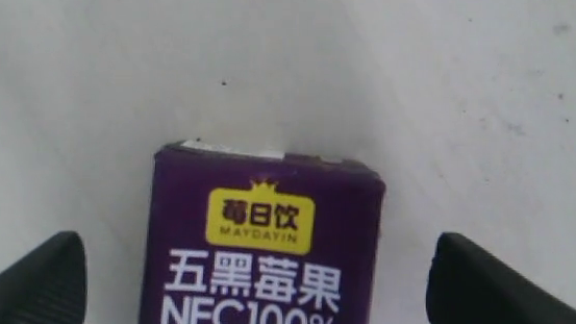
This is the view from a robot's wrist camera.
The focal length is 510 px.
Q: Is the dark purple drink carton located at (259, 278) less than 30 mm from the gripper's fingertips? True or false?
A: True
